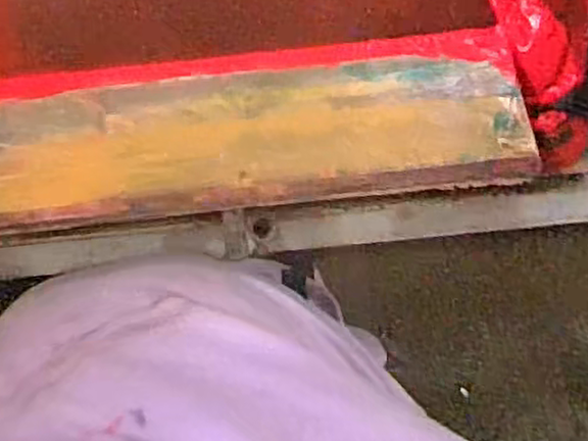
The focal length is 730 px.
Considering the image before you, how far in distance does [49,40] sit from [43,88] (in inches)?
1.60

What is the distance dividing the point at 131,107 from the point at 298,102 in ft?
0.384

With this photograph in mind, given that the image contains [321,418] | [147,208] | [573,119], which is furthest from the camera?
[573,119]

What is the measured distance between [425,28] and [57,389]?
0.369 metres

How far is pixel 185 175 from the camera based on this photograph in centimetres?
47.4

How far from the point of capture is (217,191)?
18.80 inches

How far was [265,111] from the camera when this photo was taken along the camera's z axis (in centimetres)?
49.5

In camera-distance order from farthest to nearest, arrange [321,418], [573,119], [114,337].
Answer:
[573,119]
[114,337]
[321,418]

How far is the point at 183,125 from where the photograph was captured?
0.491 metres

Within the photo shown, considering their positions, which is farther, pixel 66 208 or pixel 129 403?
pixel 66 208

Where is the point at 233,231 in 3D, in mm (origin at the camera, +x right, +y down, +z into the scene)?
(-44, 8, 530)

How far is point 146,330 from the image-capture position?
16.75 inches

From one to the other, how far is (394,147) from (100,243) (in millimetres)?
239

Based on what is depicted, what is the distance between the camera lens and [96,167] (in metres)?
0.475

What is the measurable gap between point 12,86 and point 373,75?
0.857 ft

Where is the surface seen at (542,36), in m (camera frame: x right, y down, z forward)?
(0.179, -0.133, 0.526)

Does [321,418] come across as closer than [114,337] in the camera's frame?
Yes

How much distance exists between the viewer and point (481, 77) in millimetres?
506

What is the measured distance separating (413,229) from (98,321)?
0.840 ft

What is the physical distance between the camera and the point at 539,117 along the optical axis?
1.709 ft

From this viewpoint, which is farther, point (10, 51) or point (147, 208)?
point (10, 51)

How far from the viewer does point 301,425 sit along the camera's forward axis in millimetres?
354

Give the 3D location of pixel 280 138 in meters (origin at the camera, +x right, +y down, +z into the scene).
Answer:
(-0.009, -0.055, 0.488)
